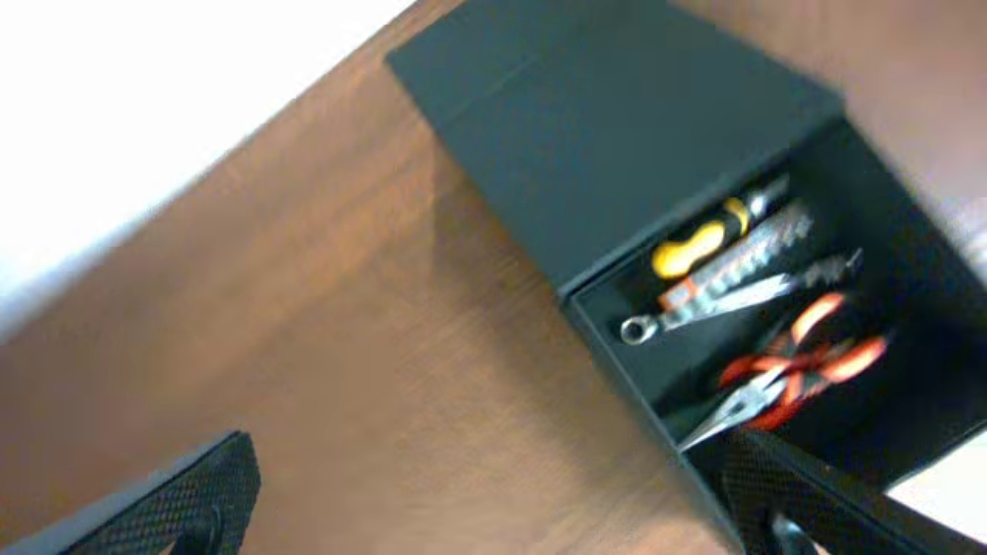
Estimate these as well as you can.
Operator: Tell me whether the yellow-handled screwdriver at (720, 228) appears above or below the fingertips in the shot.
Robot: above
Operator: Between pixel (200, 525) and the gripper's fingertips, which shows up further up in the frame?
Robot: the gripper's fingertips
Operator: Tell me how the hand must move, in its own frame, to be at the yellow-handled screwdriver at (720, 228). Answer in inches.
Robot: 6.0in right, 1.8in down, 9.7in forward
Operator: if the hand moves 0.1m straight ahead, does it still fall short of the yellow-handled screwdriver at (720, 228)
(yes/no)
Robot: yes
